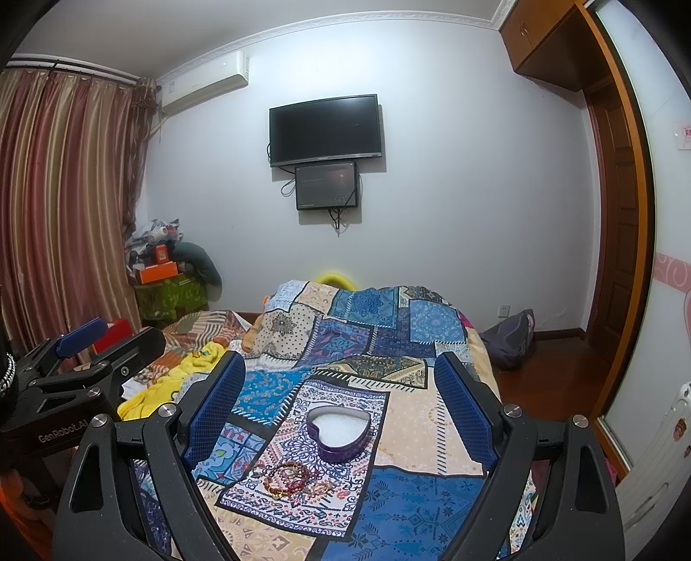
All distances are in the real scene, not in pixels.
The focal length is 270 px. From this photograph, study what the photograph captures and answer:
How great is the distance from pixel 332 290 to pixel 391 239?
2.397 ft

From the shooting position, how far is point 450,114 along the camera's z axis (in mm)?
1361

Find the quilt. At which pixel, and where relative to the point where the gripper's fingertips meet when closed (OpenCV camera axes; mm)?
(406, 508), offset (78, 216, 85)

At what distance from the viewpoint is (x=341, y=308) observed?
3.380 feet

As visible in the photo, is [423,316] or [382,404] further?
[423,316]

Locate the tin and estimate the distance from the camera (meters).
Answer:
(339,433), 0.362 meters

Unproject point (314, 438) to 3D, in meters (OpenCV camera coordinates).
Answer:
(-0.034, 0.239, 0.367)

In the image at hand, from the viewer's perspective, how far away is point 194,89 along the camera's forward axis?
1.487 m

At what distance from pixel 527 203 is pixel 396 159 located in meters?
0.952

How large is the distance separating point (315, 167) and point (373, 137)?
0.414m

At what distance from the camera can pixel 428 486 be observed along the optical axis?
25.5cm

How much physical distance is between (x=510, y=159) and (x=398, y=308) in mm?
1358

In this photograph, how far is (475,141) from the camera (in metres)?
1.378

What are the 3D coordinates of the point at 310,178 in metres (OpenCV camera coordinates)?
(-0.164, -0.671, 1.584)

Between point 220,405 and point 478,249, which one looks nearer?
point 220,405

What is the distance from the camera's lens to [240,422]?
0.391 m

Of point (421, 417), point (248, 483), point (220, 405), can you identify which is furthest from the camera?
point (421, 417)

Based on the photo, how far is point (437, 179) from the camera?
1503mm

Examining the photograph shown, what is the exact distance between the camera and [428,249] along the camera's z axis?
64.44 inches
